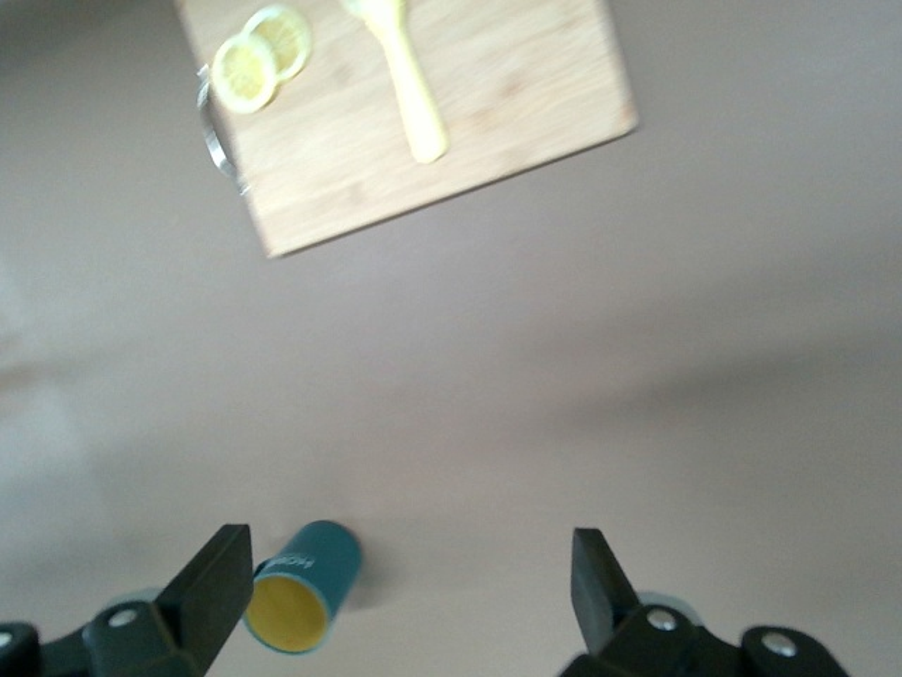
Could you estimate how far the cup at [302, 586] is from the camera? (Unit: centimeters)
49.7 centimeters.

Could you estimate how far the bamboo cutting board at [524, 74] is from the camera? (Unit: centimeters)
43.8 centimeters.

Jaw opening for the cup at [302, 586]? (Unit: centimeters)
8.3 centimeters.

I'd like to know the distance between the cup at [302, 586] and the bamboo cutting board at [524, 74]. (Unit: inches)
19.1 inches.

